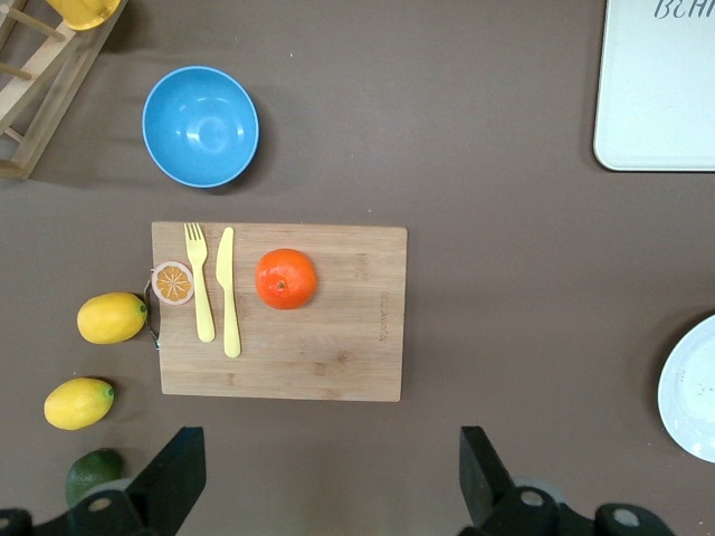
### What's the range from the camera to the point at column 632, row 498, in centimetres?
about 62.7 cm

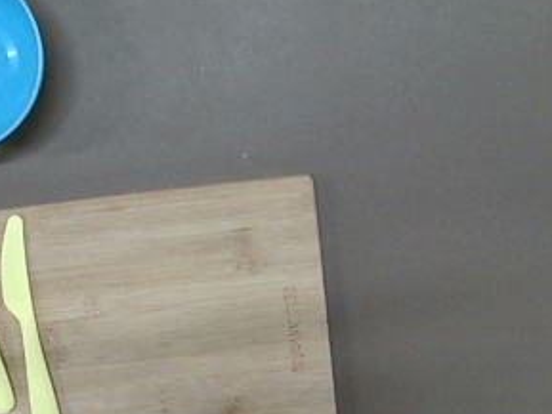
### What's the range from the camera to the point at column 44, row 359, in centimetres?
about 56.4 cm

